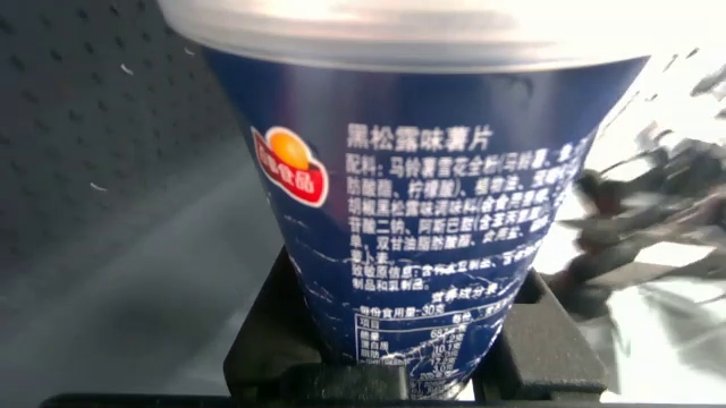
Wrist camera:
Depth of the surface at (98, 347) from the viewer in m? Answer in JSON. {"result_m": 0.319}
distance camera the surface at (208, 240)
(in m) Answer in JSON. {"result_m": 0.437}
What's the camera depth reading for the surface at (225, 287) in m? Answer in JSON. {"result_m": 0.399}
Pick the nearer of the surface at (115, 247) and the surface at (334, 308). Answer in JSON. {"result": "surface at (334, 308)"}
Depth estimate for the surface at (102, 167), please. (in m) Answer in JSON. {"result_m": 0.338}
